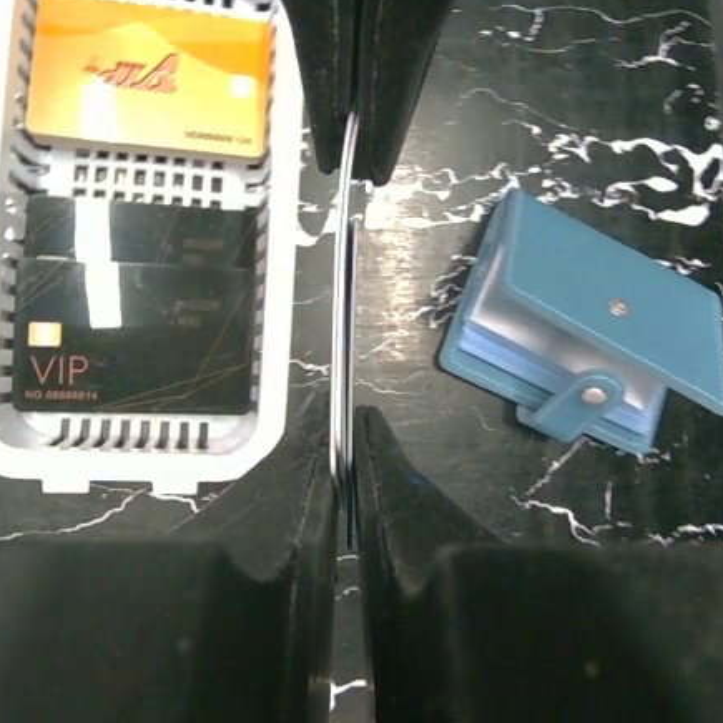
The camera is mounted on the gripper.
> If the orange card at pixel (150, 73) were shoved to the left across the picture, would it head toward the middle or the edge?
the edge
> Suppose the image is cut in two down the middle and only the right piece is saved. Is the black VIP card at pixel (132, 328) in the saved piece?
no
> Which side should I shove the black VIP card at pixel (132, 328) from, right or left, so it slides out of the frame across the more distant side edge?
left
